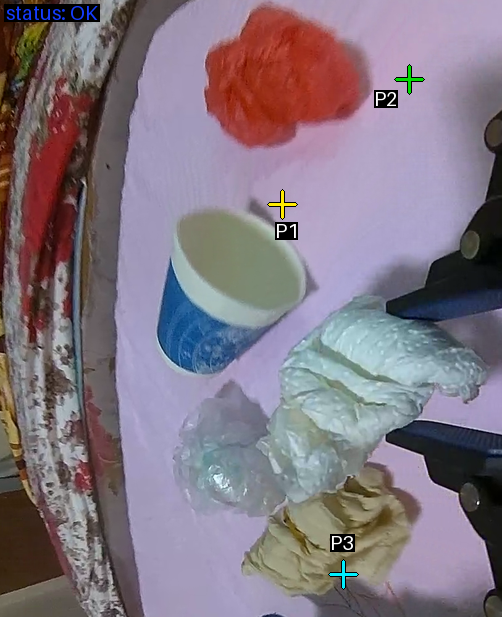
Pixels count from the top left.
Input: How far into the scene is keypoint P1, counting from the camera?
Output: 215 mm
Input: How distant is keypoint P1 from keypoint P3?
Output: 202 mm
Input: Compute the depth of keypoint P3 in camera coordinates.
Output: 145 mm
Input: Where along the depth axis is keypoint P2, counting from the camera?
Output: 147 mm
